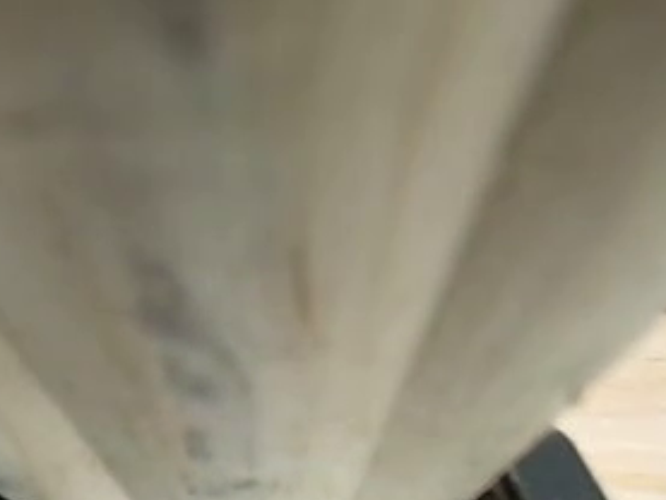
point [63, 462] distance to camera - 6 cm.
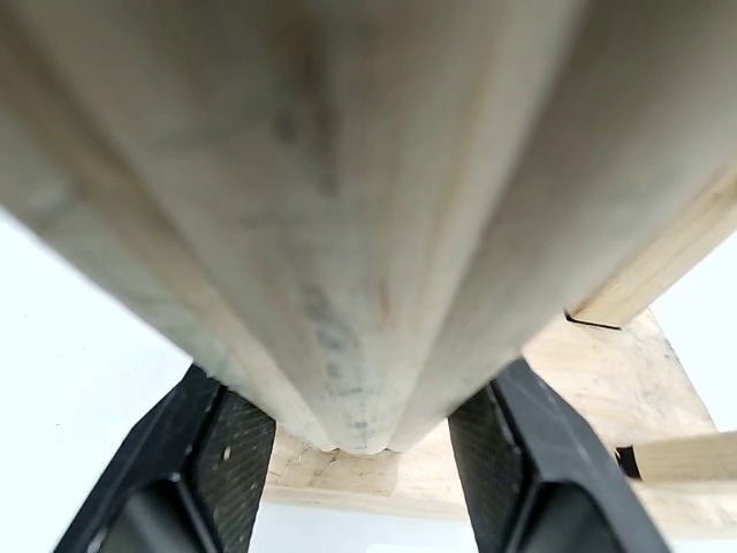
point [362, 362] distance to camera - 6 cm.
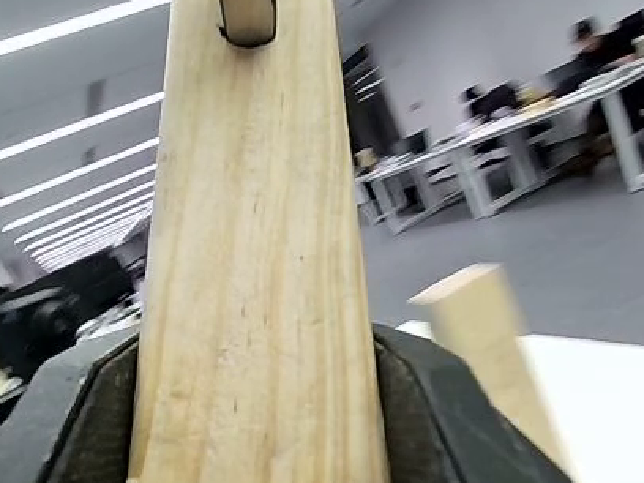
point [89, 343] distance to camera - 8 cm.
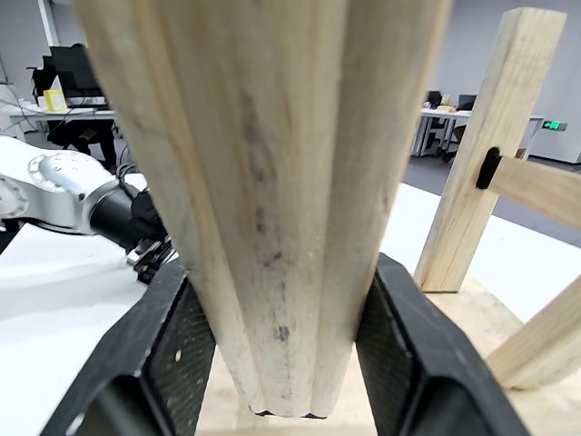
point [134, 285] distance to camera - 29 cm.
